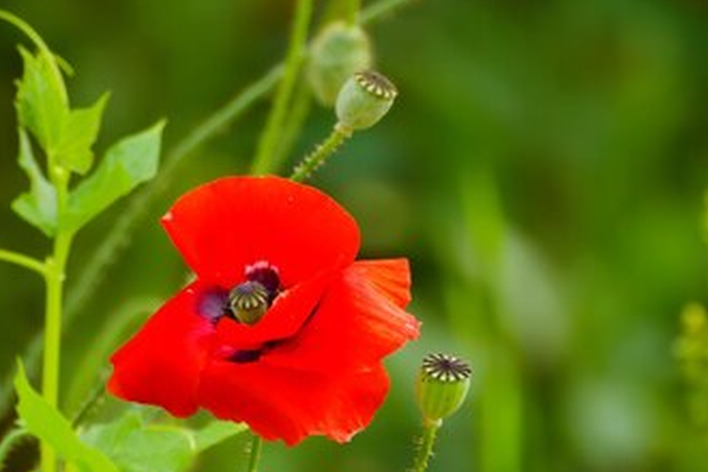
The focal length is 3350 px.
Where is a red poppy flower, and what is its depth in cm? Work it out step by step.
Location: (271, 316)
Opposite edges: (112, 357), (408, 297)
Size in the image = sqrt((408 - 112)^2 + (357 - 297)^2) = 302 px
True size: about 6.0 cm
Distance = focal length * true size / size in the image = 3350 * 6.0 / 302 = 66.6 cm
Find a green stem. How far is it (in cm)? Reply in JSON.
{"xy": [273, 71], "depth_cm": 79.8}
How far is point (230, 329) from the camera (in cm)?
65.9
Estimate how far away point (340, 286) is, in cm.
66.6
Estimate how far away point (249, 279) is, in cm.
68.6
